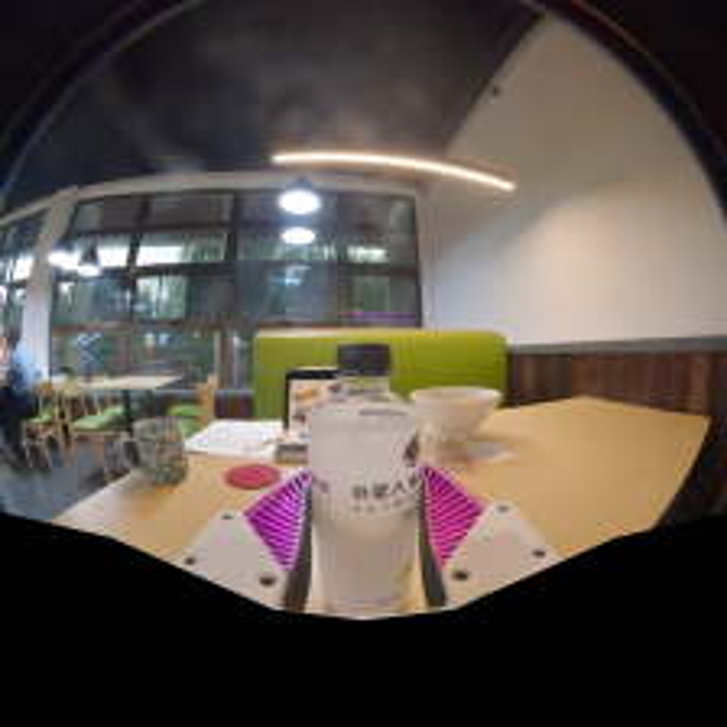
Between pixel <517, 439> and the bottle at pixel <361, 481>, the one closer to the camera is the bottle at pixel <361, 481>.
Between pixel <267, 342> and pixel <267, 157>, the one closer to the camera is pixel <267, 342>.
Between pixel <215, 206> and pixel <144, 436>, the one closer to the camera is pixel <144, 436>.
